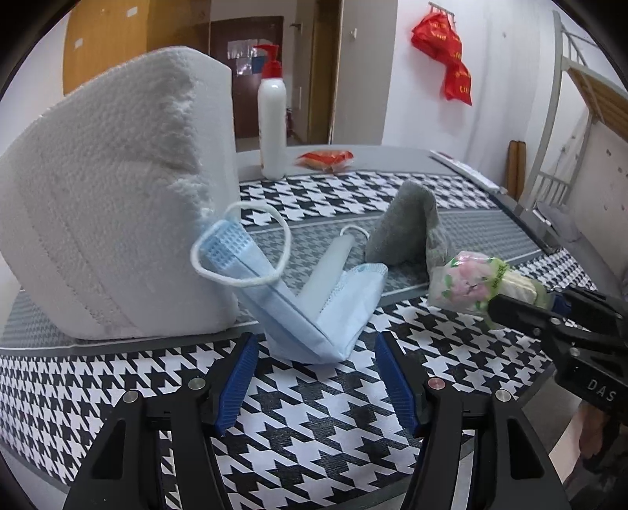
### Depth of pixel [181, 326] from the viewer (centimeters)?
~13.8 centimeters.

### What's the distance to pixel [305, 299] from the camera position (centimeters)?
~16.4 centimeters.

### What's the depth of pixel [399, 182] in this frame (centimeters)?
~34.4 centimeters.

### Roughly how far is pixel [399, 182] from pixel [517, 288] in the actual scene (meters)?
~0.274 meters.

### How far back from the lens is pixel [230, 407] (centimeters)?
~7.2 centimeters.

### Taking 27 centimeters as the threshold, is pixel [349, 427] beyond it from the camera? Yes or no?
No.

